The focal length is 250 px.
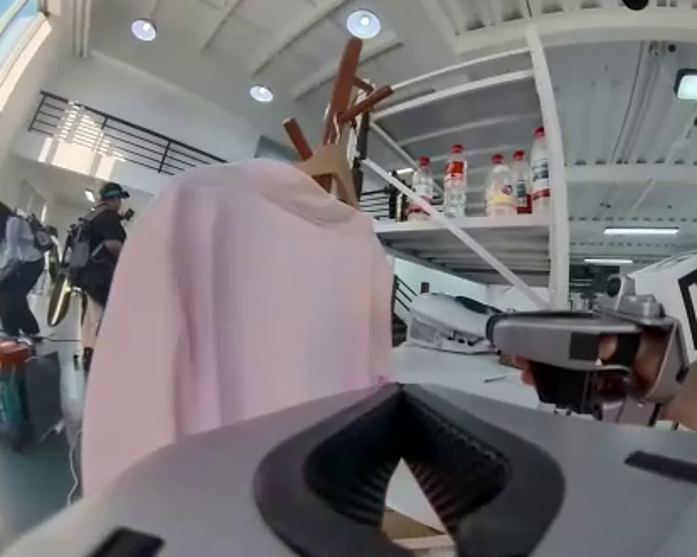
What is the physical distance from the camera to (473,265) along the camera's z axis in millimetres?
1001

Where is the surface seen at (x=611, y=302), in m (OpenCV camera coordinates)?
(0.206, 0.022, 0.136)

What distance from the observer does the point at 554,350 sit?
125 mm

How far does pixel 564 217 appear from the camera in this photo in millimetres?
369

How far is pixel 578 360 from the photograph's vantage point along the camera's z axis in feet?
0.38

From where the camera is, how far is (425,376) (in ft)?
2.29

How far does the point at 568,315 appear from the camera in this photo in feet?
0.55

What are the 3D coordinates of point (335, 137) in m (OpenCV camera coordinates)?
(-0.026, -0.224, 0.375)

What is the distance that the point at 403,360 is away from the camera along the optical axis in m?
0.88

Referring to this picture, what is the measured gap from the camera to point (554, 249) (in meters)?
0.38

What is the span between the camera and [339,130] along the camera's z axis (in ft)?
1.23
